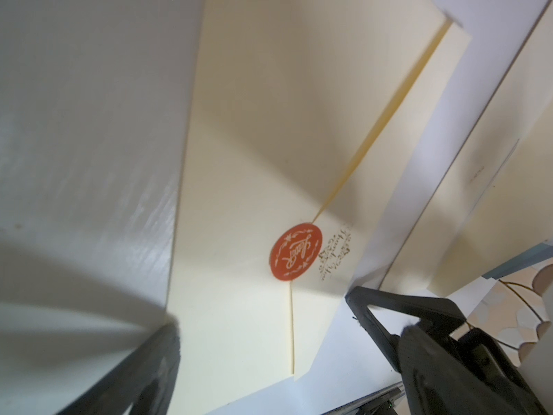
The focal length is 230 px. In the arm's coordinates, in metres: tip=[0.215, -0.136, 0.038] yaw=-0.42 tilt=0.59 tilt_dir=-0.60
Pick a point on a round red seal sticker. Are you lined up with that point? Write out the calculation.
Round red seal sticker: pixel (296, 249)
Where the gripper would land: (259, 290)
Offset right in the picture ≈ 0.020 m
Offset up in the picture ≈ 0.016 m
Picture right, in the arm's axes = (cos(yaw), sin(yaw)) = (cos(-0.42), sin(-0.42)) = (0.913, -0.408)
Picture up, in the arm's axes = (-sin(yaw), cos(yaw)) = (0.408, 0.913)
Move = offset right × picture right + offset up × picture up = 0.020 × (0.913, -0.408) + 0.016 × (0.408, 0.913) = (0.025, 0.006) m
New position = tip + move = (0.215, -0.136) + (0.025, 0.006) = (0.240, -0.130) m
Distance to move = √(0.025² + 0.006²) = 0.026 m
Lined up (within 0.02 m)? 0.026 ≥ 0.02, so no
